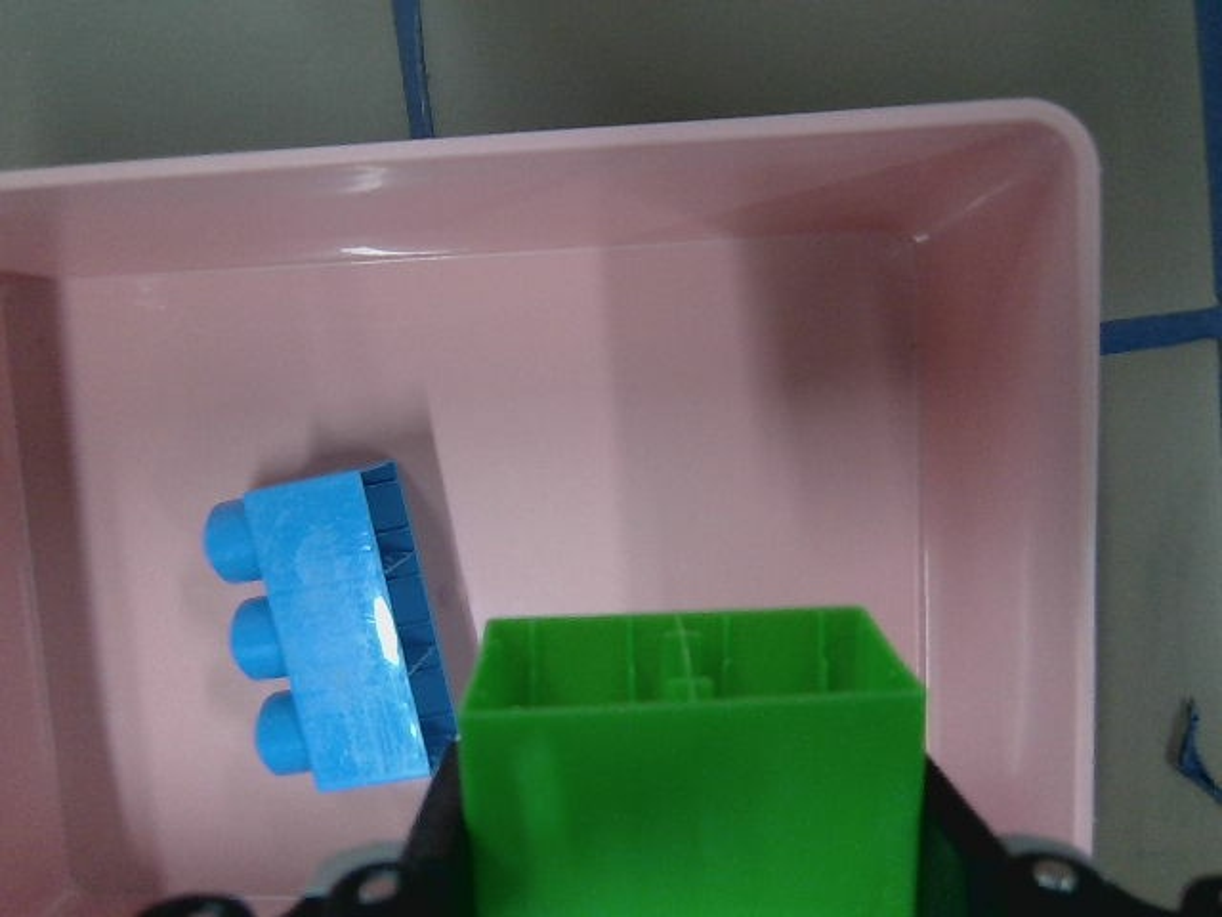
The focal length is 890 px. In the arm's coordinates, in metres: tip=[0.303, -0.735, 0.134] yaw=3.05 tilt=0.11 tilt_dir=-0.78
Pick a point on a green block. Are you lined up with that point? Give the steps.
Green block: at (707, 763)
Going straight down, the gripper lands at: (680, 778)
Error right in the picture ≈ 0.004 m
Error up in the picture ≈ 0.019 m
Picture right, in the arm's axes = (cos(yaw), sin(yaw)) = (cos(3.05), sin(3.05)) = (-0.996, 0.091)
Picture up, in the arm's axes = (-sin(yaw), cos(yaw)) = (-0.091, -0.996)
Move = error right * picture right + error up * picture up = 0.004 * (-0.996, 0.091) + 0.019 * (-0.091, -0.996) = (-0.006, -0.019) m
Goal = tip + move = (0.303, -0.735) + (-0.006, -0.019) = (0.297, -0.754) m
Distance to move = sqrt((-0.006)^2 + (-0.019)^2) = 0.01992 m
Lined up (within 0.02 m)? 0.01992 < 0.02, so yes
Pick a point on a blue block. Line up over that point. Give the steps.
Blue block: at (340, 625)
Going straight down, the gripper lands at: (680, 778)
Error right in the picture ≈ -0.099 m
Error up in the picture ≈ 0.007 m
Picture right, in the arm's axes = (cos(yaw), sin(yaw)) = (cos(3.05), sin(3.05)) = (-0.996, 0.091)
Picture up, in the arm's axes = (-sin(yaw), cos(yaw)) = (-0.091, -0.996)
Move = error right * picture right + error up * picture up = -0.099 * (-0.996, 0.091) + 0.007 * (-0.091, -0.996) = (0.098, -0.016) m
Goal = tip + move = (0.303, -0.735) + (0.098, -0.016) = (0.401, -0.751) m
Distance to move = sqrt(0.098^2 + (-0.016)^2) = 0.099 m
Lined up already (within 0.02 m)? 0.099 >= 0.02, so no
